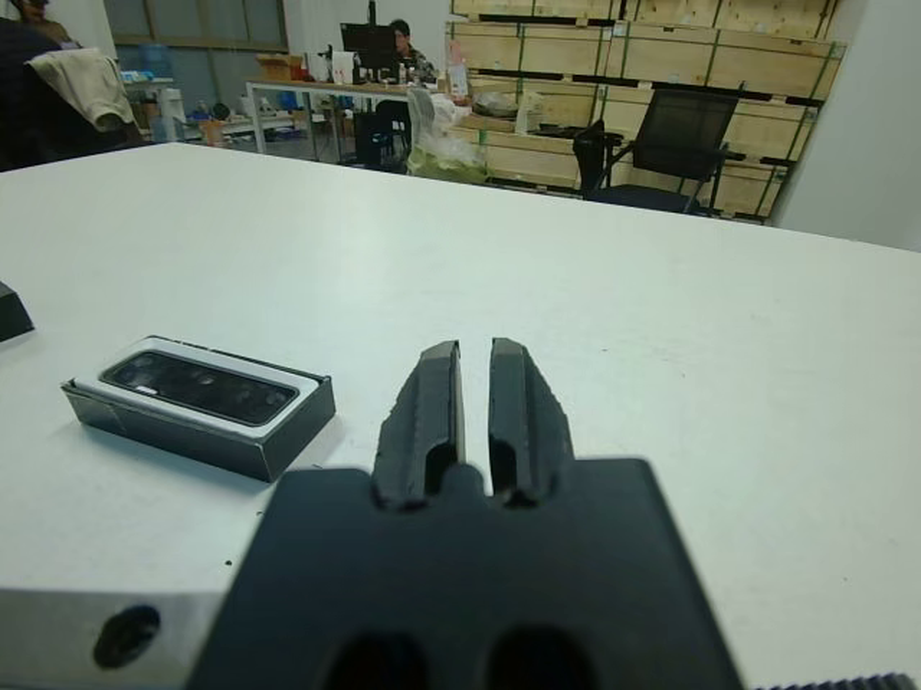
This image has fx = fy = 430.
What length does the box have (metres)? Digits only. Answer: 0.11
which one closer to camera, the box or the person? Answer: box
